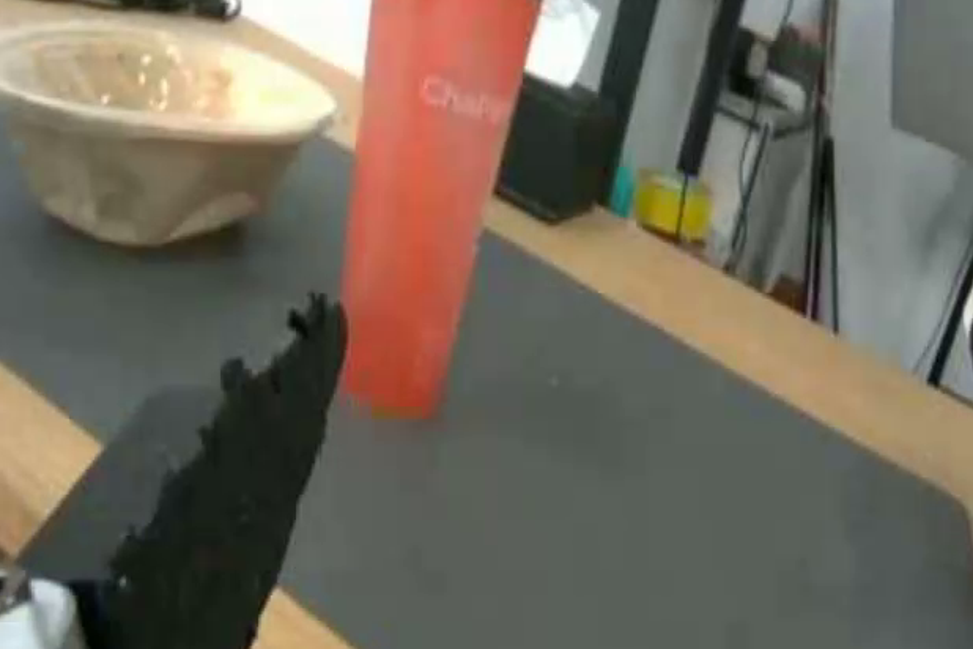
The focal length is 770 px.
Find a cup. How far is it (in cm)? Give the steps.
Location: (449, 25)
Edges: (354, 168), (494, 184)
Span in the image = sqrt((494 - 354)**2 + (184 - 168)**2) = 141 px
Actual span ~ 6.5 cm
Distance = focal length * actual span / span in the image = 770 * 6.5 / 141 = 35.5 cm
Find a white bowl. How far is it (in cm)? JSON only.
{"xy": [155, 136], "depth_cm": 38.9}
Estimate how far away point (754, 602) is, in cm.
37.6
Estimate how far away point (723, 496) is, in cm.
43.6
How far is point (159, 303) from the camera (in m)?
0.382
